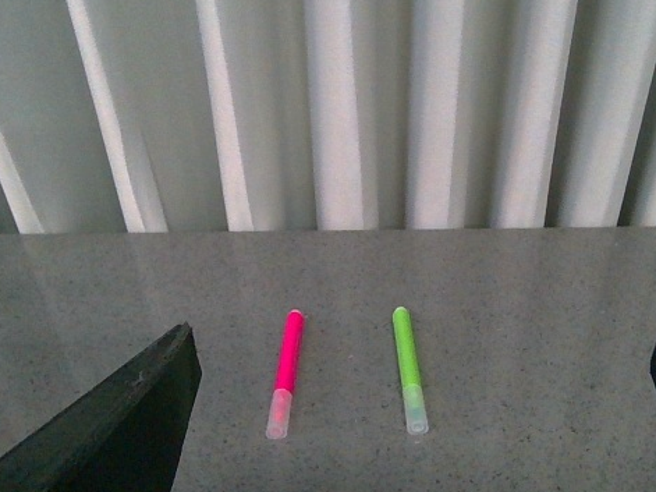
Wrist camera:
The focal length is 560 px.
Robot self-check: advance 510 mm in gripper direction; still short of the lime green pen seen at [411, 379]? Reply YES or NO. NO
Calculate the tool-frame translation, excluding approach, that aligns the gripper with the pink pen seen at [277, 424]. left: 77 mm; down: 269 mm
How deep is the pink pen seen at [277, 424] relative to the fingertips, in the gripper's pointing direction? approx. 204 mm
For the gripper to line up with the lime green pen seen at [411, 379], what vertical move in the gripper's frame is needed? down: 264 mm
